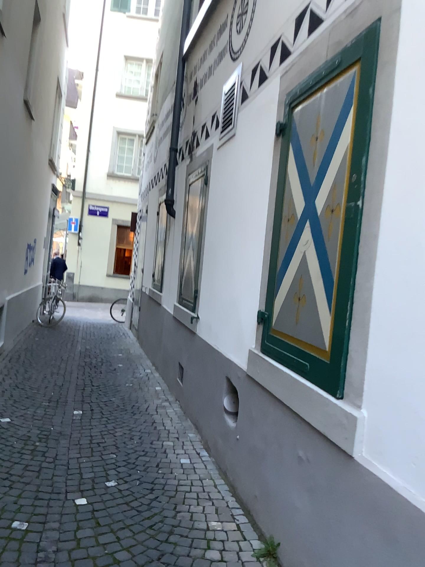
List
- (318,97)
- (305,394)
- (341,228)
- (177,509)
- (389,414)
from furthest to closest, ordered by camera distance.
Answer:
(177,509), (318,97), (305,394), (341,228), (389,414)

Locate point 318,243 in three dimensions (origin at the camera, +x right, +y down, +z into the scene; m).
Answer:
(0.50, -0.16, 2.21)

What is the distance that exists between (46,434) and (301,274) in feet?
8.23

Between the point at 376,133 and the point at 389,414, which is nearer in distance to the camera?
the point at 389,414

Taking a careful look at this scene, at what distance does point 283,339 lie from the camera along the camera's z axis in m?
2.51

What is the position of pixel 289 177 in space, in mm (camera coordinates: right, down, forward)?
(432, -552, 2598)

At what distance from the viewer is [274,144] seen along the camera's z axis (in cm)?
275

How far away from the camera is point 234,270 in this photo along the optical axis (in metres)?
3.48

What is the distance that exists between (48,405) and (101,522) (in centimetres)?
203

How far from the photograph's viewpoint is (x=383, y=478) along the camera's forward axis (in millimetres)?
1586

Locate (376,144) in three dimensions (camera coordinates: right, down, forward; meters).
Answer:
(0.63, -0.51, 1.80)

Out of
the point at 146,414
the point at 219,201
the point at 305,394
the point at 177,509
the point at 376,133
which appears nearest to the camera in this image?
the point at 376,133

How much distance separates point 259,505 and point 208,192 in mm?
2767

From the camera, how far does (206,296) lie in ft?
13.7

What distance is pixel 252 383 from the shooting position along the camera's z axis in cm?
288

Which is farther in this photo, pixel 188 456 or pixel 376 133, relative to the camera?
pixel 188 456

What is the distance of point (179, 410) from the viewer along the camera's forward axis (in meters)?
4.69

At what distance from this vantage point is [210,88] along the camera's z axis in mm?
4844

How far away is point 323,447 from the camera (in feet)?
6.49

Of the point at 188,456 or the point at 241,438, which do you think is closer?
the point at 241,438

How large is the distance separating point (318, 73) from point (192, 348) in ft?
9.24

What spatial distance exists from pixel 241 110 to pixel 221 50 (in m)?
1.27

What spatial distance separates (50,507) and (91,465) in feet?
1.96
